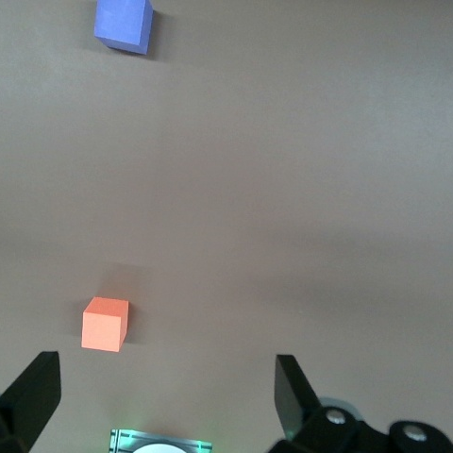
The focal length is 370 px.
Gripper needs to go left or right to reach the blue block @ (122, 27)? left
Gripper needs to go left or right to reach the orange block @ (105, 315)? left
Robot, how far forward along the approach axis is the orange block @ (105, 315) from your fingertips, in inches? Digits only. 15.6
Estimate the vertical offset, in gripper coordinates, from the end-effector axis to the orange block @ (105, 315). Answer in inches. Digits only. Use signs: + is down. 4.9
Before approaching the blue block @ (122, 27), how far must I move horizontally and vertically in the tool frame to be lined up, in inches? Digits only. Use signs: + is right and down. [-3.1, -10.9]
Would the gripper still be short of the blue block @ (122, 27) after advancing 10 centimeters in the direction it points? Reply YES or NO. YES
